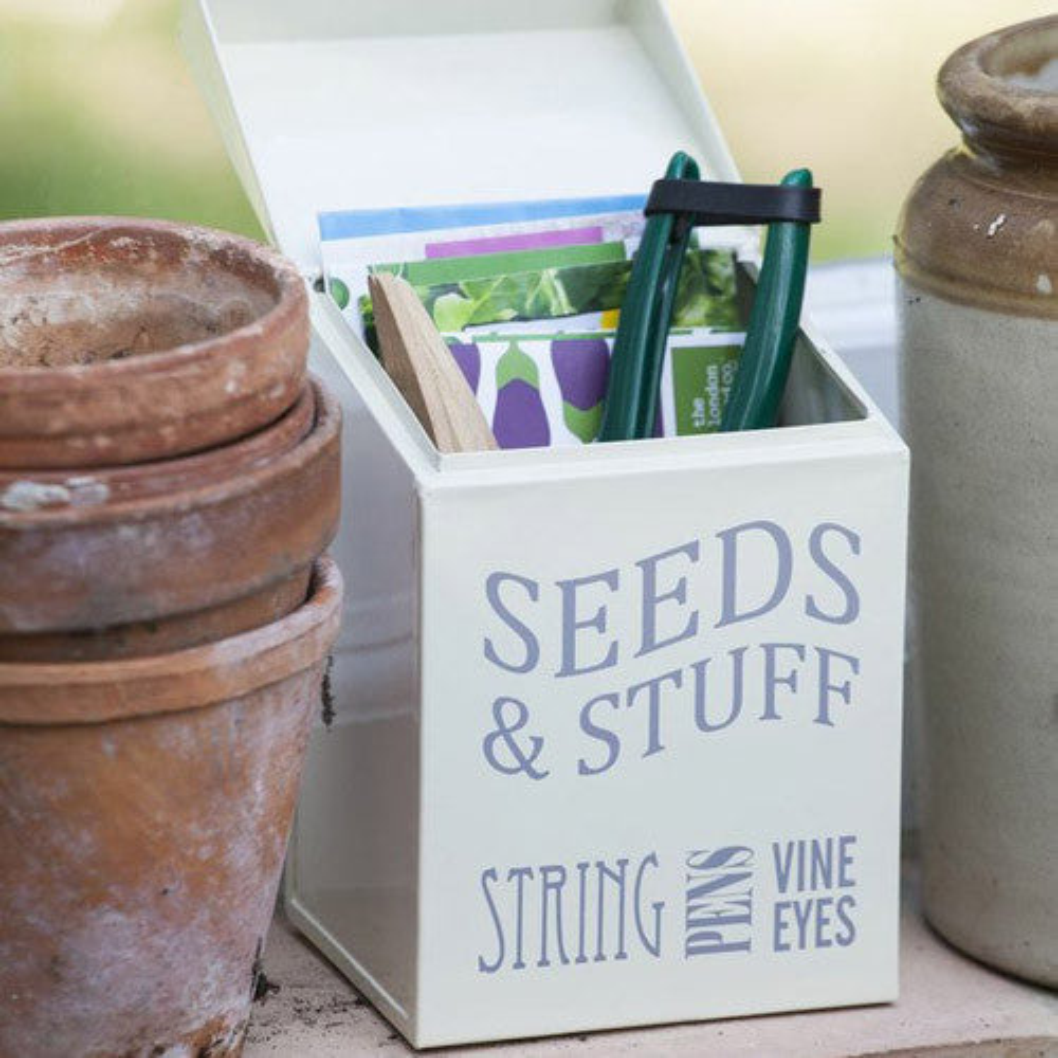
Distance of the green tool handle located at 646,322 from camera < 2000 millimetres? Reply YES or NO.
YES
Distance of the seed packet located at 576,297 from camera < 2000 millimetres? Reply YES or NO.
YES
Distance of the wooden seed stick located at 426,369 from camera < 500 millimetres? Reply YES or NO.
NO
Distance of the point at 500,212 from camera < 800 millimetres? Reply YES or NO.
NO
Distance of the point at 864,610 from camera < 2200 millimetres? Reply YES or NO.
YES
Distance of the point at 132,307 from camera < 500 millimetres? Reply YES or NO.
NO
